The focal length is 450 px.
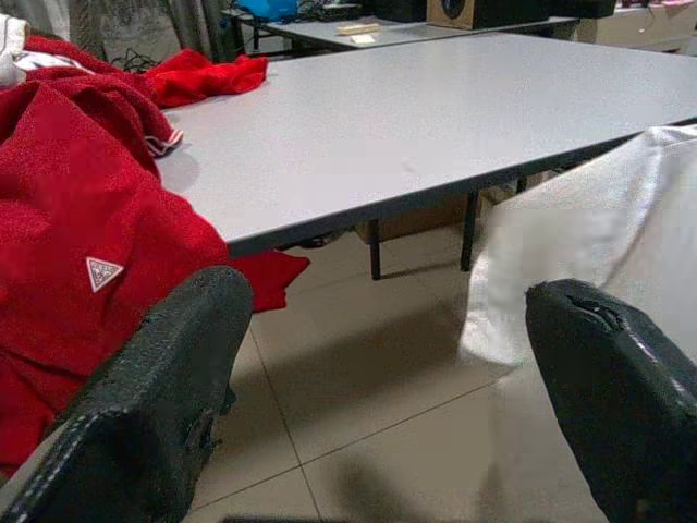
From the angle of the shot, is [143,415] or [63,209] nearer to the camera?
[143,415]

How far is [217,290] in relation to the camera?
0.085m

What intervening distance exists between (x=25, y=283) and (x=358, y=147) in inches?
12.09

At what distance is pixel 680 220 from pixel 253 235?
26.9 centimetres

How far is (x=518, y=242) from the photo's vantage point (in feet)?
1.082

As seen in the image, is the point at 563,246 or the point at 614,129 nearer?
the point at 563,246

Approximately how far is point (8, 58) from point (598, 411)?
392mm

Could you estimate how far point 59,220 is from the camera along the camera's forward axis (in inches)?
9.71

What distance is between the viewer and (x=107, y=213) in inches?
10.33

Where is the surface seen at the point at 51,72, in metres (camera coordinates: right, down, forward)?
(-0.259, -0.167, 0.377)

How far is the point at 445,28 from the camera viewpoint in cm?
111.3

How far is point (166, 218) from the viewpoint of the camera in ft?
0.905

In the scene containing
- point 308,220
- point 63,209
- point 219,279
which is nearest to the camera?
point 219,279

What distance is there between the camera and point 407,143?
447 mm

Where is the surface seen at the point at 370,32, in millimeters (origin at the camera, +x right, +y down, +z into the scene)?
(52, -606, 1136)

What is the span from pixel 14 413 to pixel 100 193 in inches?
5.30

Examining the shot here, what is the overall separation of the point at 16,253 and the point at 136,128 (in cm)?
17.4

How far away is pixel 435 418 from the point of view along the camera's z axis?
0.927 metres

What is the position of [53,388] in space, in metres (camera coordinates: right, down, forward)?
(-0.171, 0.071, 0.251)

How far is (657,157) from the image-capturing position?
0.264 m

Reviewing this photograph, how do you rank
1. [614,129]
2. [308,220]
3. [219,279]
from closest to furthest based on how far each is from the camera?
[219,279]
[308,220]
[614,129]

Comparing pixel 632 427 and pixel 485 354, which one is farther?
pixel 485 354
